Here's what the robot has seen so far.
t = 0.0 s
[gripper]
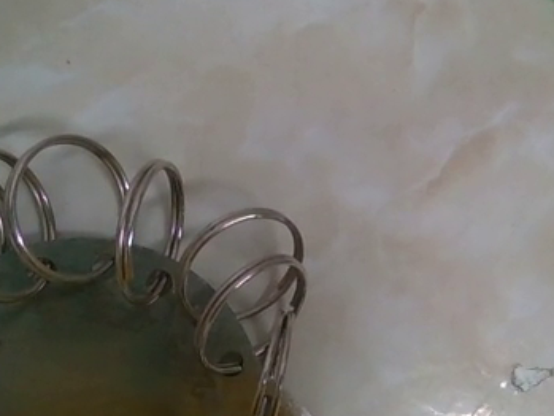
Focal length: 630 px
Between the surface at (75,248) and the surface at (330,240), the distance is five centimetres.
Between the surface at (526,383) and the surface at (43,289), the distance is ten centimetres.
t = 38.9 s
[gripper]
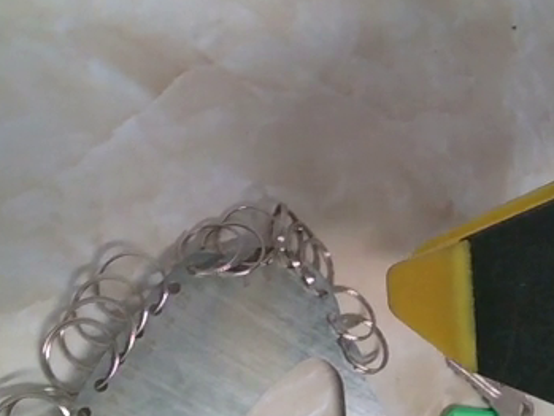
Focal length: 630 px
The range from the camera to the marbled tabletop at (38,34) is twenty-two centimetres.
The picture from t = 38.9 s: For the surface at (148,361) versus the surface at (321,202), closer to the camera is the surface at (148,361).
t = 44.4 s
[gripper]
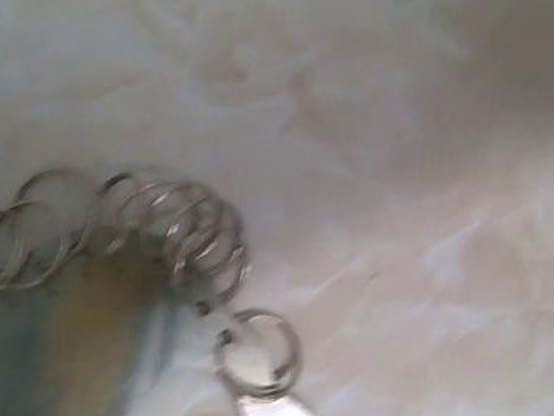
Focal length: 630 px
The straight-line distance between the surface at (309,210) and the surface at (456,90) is six centimetres.
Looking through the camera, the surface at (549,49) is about twenty centimetres away.
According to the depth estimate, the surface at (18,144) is sixteen centimetres from the camera.
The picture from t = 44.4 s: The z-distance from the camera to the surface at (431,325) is eighteen centimetres.
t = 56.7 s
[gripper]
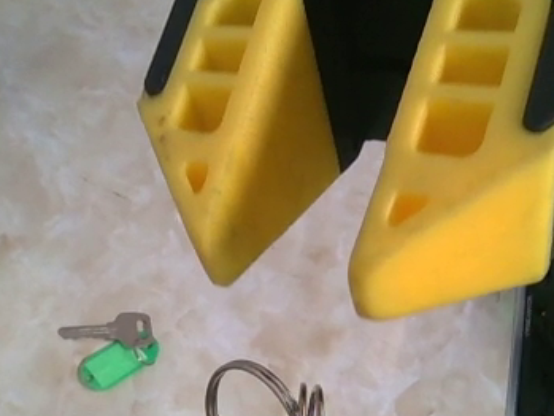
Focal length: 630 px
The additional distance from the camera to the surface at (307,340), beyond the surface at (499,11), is thirty-one centimetres.
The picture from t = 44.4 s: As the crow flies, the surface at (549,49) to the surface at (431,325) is ten centimetres.
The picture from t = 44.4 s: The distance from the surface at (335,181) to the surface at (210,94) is four centimetres.
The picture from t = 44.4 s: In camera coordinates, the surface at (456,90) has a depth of nineteen centimetres.
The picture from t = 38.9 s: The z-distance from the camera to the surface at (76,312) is twenty centimetres.
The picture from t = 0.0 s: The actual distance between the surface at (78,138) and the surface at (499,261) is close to nine centimetres.
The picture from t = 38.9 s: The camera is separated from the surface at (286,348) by twenty-three centimetres.
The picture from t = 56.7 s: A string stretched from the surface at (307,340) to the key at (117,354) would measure thirteen centimetres.
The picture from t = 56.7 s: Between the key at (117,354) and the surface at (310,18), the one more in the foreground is the surface at (310,18).
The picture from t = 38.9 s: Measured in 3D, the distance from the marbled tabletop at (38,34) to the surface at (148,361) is twelve centimetres.
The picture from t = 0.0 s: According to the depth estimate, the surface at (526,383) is thirteen centimetres from the camera.
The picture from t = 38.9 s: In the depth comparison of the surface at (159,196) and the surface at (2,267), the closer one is the surface at (2,267).
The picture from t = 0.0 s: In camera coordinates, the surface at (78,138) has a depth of eleven centimetres.
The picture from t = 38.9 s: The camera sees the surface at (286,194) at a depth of twenty-five centimetres.
